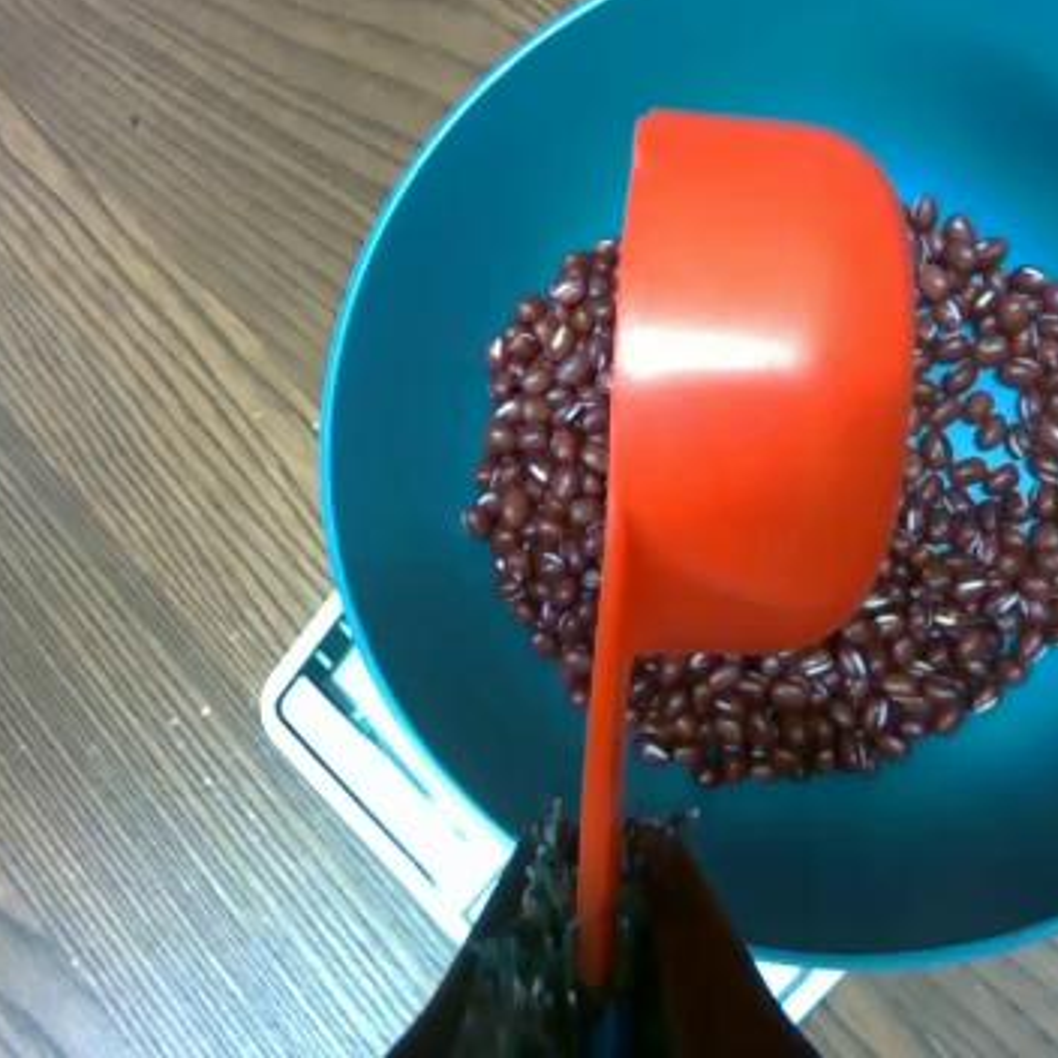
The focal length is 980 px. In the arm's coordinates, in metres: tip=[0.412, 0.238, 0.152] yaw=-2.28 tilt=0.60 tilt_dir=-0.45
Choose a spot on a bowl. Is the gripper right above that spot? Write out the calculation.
Bowl: pixel (1044, 97)
Spot straight below the gripper: (716, 762)
Offset right in the picture ~ 0.062 m
Offset up in the picture ~ 0.121 m
Picture right, in the arm's axes = (cos(yaw), sin(yaw)) = (cos(-2.28), sin(-2.28)) = (-0.651, -0.759)
Picture up, in the arm's axes = (-sin(yaw), cos(yaw)) = (0.759, -0.651)
Move = offset right * picture right + offset up * picture up = 0.062 * (-0.651, -0.759) + 0.121 * (0.759, -0.651) = (0.051, -0.126) m
New position = tip + move = (0.412, 0.238) + (0.051, -0.126) = (0.463, 0.112) m
Distance to move = sqrt(0.051**2 + (-0.126)**2) = 0.136 m
Lined up (within 0.02 m)? 0.136 >= 0.02, so no
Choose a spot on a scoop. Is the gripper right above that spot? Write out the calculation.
Scoop: pixel (764, 302)
Spot straight below the gripper: (716, 762)
Offset right in the picture ~ 0.015 m
Offset up in the picture ~ 0.053 m
Picture right, in the arm's axes = (cos(yaw), sin(yaw)) = (cos(-2.28), sin(-2.28)) = (-0.651, -0.759)
Picture up, in the arm's axes = (-sin(yaw), cos(yaw)) = (0.759, -0.651)
Move = offset right * picture right + offset up * picture up = 0.015 * (-0.651, -0.759) + 0.053 * (0.759, -0.651) = (0.030, -0.046) m
New position = tip + move = (0.412, 0.238) + (0.030, -0.046) = (0.442, 0.192) m
Distance to move = sqrt(0.030**2 + (-0.046)**2) = 0.055 m
Lined up (within 0.02 m)? 0.055 >= 0.02, so no
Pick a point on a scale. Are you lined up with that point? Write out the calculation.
Scale: pixel (338, 731)
Spot straight below the gripper: (716, 762)
Offset right in the picture ~ -0.102 m
Offset up in the picture ~ 0.001 m
Picture right, in the arm's axes = (cos(yaw), sin(yaw)) = (cos(-2.28), sin(-2.28)) = (-0.651, -0.759)
Picture up, in the arm's axes = (-sin(yaw), cos(yaw)) = (0.759, -0.651)
Move = offset right * picture right + offset up * picture up = -0.102 * (-0.651, -0.759) + 0.001 * (0.759, -0.651) = (0.067, 0.077) m
New position = tip + move = (0.412, 0.238) + (0.067, 0.077) = (0.479, 0.315) m
Distance to move = sqrt(0.067**2 + 0.077**2) = 0.102 m
Lined up (within 0.02 m)? 0.102 >= 0.02, so no
